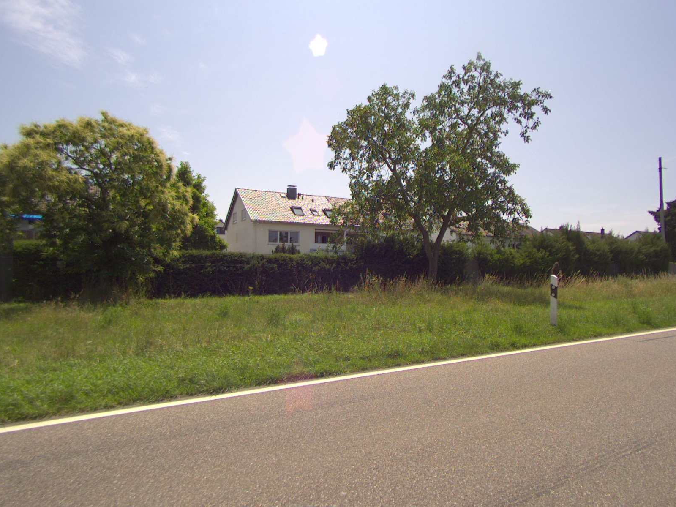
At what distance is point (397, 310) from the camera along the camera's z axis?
10396mm

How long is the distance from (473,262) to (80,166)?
20652mm

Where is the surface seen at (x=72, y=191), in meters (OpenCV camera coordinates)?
(-7.52, -1.69, 11.46)

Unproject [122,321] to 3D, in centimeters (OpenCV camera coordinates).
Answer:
(-412, 125, 777)

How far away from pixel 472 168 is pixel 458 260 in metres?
6.22

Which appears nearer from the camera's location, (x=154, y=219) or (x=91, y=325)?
(x=91, y=325)

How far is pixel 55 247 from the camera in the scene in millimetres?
12140

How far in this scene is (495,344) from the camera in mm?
7407

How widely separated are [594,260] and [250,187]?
37267 millimetres

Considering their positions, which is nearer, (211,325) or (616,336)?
(211,325)

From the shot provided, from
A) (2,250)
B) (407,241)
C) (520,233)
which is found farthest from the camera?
(407,241)

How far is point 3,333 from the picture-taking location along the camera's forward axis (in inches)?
263

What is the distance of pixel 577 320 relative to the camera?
10.1m

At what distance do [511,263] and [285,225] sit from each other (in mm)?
28298

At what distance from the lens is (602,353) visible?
7.08 m

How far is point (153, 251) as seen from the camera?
1368 cm

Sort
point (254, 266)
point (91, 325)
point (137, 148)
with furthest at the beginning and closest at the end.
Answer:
point (254, 266) > point (137, 148) > point (91, 325)

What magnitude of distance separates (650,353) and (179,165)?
21.3 meters

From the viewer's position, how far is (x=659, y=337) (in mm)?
8638

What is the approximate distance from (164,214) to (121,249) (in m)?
1.66

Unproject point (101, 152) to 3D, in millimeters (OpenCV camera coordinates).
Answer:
(-6767, -2767, 11602)

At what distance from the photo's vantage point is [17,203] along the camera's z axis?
10.3 m

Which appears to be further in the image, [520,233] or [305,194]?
[305,194]
